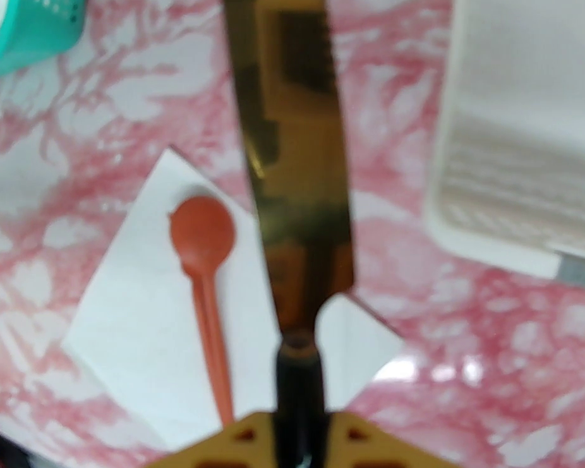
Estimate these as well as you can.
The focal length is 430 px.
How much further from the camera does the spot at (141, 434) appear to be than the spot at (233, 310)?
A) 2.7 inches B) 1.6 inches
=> B) 1.6 inches
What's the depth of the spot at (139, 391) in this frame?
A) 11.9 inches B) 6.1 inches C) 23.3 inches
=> A) 11.9 inches
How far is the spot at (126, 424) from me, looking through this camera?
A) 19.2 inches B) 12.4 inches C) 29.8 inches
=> B) 12.4 inches
